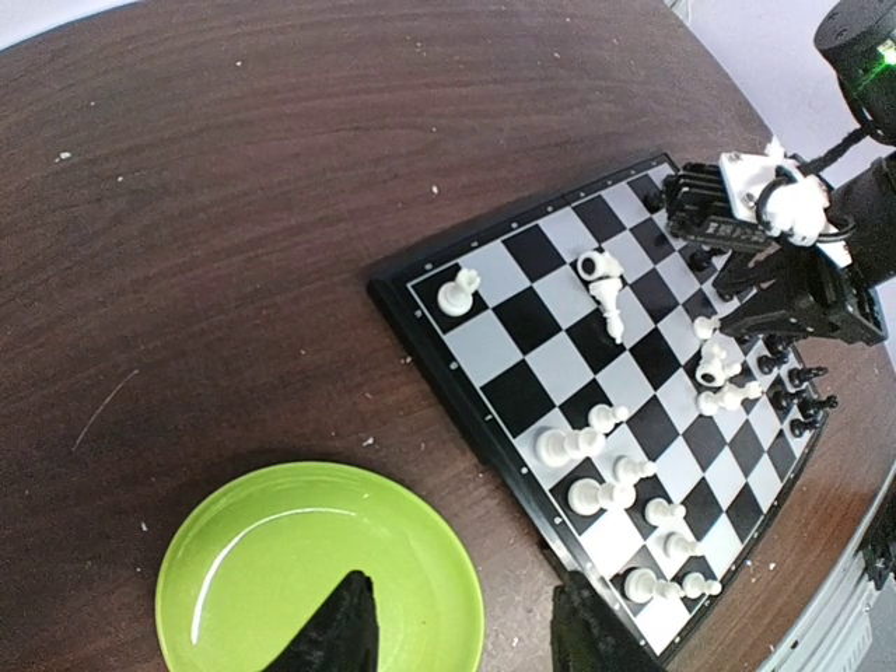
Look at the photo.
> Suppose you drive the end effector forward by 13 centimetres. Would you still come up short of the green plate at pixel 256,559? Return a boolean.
false
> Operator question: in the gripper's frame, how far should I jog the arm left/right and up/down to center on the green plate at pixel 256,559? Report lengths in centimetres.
The alignment correction needed for the green plate at pixel 256,559 in gripper coordinates is 9.5 centimetres left and 7.7 centimetres down.
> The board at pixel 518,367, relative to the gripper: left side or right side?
Measured against the claw, the board at pixel 518,367 lies right.
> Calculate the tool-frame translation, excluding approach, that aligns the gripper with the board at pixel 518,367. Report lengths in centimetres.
The sideways and vertical offset from the gripper's axis to the board at pixel 518,367 is 2.7 centimetres right and 2.3 centimetres down.
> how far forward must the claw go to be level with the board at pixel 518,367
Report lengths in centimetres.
Counting only the direction the gripper points, the board at pixel 518,367 is ahead of the jaw tips by 15.7 centimetres.
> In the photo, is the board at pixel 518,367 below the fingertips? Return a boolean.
False.
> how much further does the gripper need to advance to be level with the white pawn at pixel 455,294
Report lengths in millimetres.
Along the gripper's pointing direction, the white pawn at pixel 455,294 lies ahead of the fingertips by 167 millimetres.
